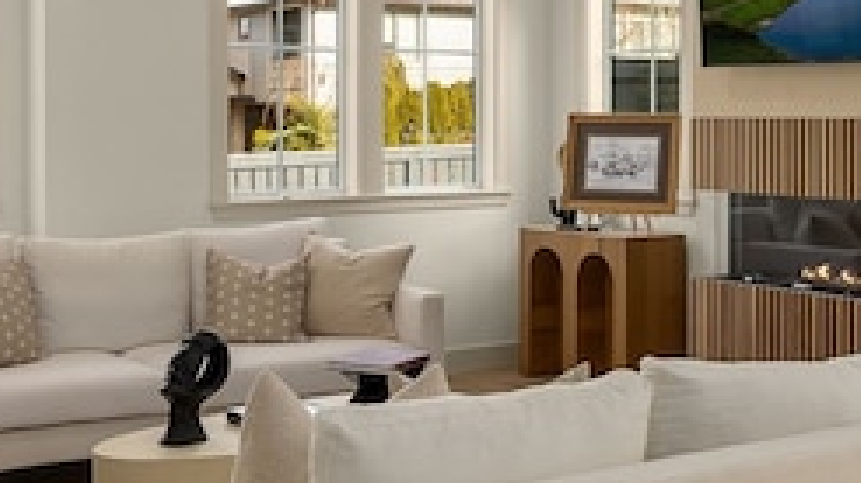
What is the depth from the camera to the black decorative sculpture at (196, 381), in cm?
377.3
